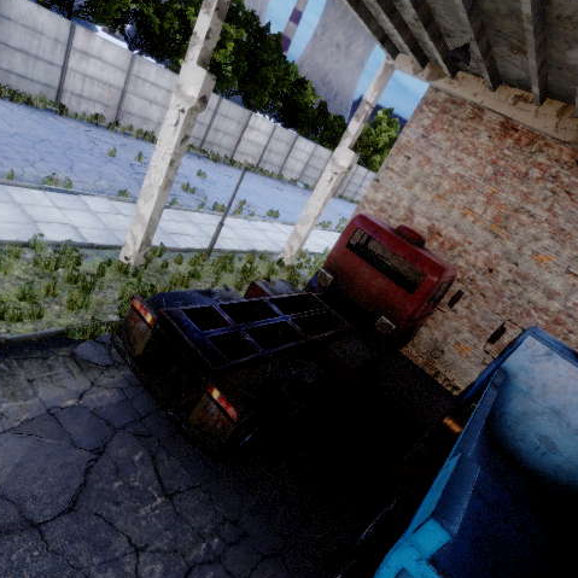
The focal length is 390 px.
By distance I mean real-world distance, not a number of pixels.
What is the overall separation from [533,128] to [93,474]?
12.9 m

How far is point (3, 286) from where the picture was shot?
7.08 metres

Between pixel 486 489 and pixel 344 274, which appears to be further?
pixel 344 274

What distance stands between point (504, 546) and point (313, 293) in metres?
6.80

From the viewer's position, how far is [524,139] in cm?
1160

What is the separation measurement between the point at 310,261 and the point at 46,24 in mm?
14939

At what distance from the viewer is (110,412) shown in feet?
19.2

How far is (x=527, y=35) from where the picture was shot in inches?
296

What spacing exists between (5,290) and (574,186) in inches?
549

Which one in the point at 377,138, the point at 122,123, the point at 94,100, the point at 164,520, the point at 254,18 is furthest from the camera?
the point at 377,138

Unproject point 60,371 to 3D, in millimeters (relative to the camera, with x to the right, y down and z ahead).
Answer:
(-3711, 1347, 6097)

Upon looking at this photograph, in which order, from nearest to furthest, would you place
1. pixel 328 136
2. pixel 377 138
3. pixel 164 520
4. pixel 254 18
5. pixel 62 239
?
pixel 164 520 → pixel 62 239 → pixel 254 18 → pixel 328 136 → pixel 377 138

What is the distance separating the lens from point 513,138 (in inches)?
463

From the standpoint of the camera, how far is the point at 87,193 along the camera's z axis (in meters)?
12.1

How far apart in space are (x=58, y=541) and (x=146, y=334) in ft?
9.76

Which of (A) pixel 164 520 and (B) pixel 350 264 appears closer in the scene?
(A) pixel 164 520

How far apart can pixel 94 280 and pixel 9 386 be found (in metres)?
3.07

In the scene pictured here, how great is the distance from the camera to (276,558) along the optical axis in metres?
5.18

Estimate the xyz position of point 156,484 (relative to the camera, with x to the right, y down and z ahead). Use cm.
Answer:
(-186, 274, 518)

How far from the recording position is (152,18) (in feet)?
74.2

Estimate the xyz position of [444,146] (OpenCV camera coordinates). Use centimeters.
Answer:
(495, -450, 1279)

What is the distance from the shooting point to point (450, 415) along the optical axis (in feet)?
27.4

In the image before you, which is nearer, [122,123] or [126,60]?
[126,60]
